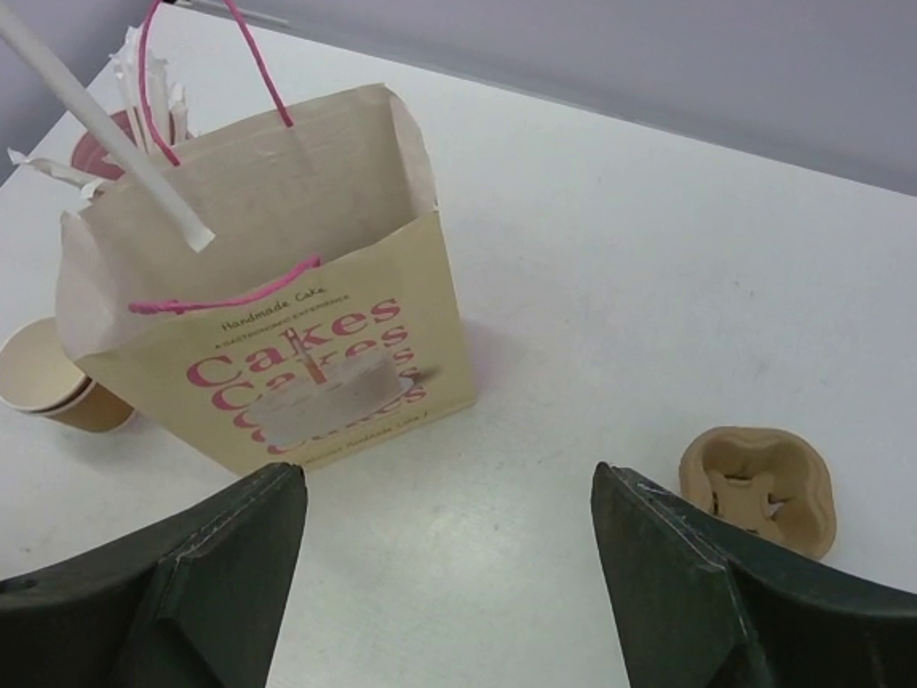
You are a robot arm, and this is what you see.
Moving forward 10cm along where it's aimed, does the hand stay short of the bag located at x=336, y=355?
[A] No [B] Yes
B
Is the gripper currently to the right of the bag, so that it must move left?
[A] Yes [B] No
A
